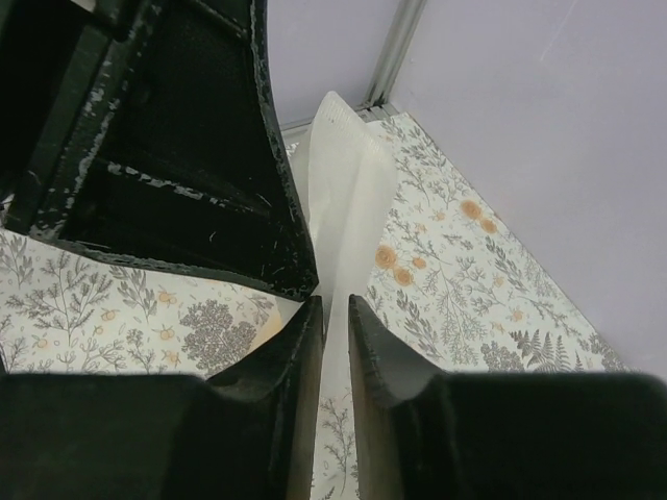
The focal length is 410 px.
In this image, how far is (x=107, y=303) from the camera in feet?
1.554

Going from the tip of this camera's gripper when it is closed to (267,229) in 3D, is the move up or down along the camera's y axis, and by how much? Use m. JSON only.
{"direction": "up", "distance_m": 0.027}

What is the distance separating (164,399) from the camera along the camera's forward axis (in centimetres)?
3.3

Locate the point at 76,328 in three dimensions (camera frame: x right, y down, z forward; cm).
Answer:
(-29.1, 8.3, 45.1)

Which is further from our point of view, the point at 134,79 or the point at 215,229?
the point at 215,229

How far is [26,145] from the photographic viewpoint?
8.5cm

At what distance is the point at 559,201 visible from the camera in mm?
602

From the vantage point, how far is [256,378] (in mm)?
76

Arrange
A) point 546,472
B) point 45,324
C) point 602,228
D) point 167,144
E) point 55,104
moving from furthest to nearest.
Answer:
point 602,228
point 45,324
point 167,144
point 55,104
point 546,472

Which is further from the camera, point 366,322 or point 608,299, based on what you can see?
point 608,299

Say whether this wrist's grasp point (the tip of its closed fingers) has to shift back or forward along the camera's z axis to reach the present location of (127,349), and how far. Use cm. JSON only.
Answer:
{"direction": "forward", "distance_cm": 30.4}

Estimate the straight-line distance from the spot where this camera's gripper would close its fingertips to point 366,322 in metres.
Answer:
0.037

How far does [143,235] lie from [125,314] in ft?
1.375

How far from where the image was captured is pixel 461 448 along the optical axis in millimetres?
30

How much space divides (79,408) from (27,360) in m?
0.506

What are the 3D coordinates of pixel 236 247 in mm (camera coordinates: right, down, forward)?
(-30, -2, 122)

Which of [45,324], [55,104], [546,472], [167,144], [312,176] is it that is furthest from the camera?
[45,324]

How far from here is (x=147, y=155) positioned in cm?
9.9

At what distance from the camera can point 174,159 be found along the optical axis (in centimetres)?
10.2

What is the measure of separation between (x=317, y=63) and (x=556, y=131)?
1.258ft

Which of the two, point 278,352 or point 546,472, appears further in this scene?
point 278,352

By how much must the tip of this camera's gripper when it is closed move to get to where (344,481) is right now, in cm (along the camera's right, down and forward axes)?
(0.9, 22.7, 29.0)

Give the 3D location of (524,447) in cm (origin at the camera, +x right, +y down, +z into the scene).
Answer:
(1.4, 1.4, 3.0)

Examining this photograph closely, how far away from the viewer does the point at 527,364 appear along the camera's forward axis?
1.873 ft

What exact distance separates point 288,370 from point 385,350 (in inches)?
0.93

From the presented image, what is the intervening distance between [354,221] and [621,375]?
0.124 metres

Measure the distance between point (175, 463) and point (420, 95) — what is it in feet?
2.611
